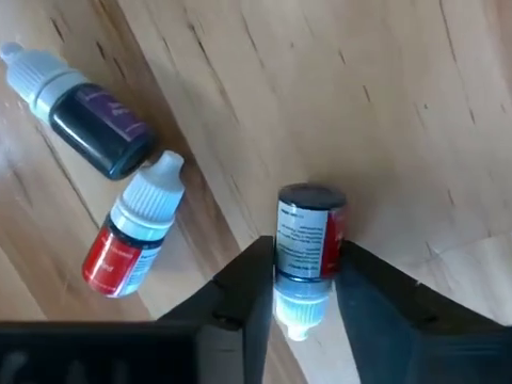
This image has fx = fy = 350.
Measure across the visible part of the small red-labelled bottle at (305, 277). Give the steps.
Actual size ≈ 4.6 cm
Opposite edges: (300, 341), (313, 183)
Apparent size = √((313 − 300)² + (341 − 183)²) = 159 px
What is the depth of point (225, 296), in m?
0.07
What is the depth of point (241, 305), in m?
0.06
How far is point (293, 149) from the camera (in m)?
0.10
